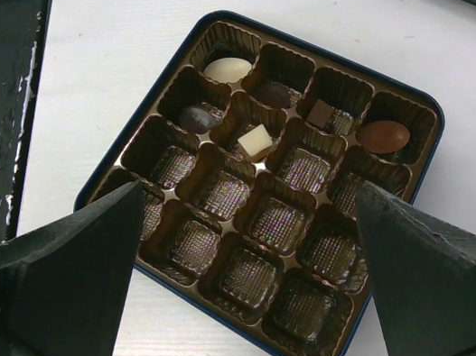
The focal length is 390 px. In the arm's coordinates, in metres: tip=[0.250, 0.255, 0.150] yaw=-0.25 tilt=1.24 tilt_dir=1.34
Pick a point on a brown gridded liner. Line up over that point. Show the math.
Brown gridded liner: pixel (233, 220)
Spot straight below the gripper: (261, 236)
Offset right in the image ≈ -0.016 m
Offset up in the image ≈ 0.004 m
Image right, in the arm's axes = (cos(yaw), sin(yaw)) = (cos(-0.25), sin(-0.25)) = (0.969, -0.247)
Image up, in the arm's axes = (-sin(yaw), cos(yaw)) = (0.247, 0.969)
Move = offset right · image right + offset up · image up = -0.016 · (0.969, -0.247) + 0.004 · (0.247, 0.969) = (-0.015, 0.008) m
Target = tip + move = (0.250, 0.255) + (-0.015, 0.008) = (0.235, 0.263) m
Length of the move = √((-0.015)² + 0.008²) = 0.017 m
Lined up before the move (within 0.02 m)? 0.017 < 0.02, so yes
